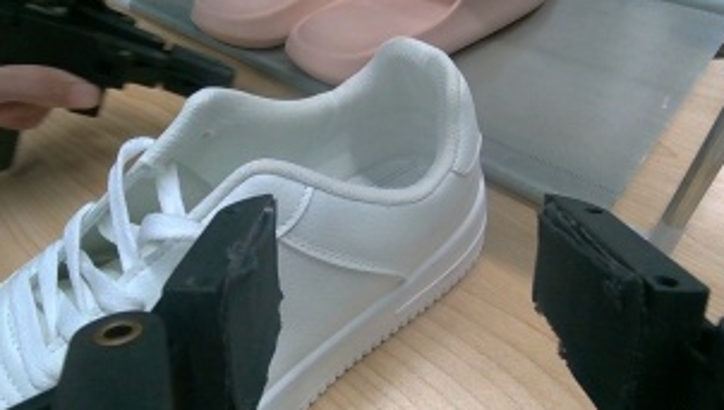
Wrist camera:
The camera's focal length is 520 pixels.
distance from the surface at (672,248) to the surface at (684,315) is roughly 20.1 cm
The surface at (264,274) is at a depth of 8.8 cm.
The camera sees the surface at (578,216) at a depth of 9.1 cm.
The direct distance between the surface at (264,274) and the surface at (425,260) works out to 13.0 cm.
Looking through the camera, the surface at (425,260) is about 21.1 cm away.
Looking at the surface at (684,315) and the surface at (672,248), what sits nearer the lens is the surface at (684,315).
Checking the surface at (672,238) against the surface at (629,15), the one with less depth is the surface at (672,238).
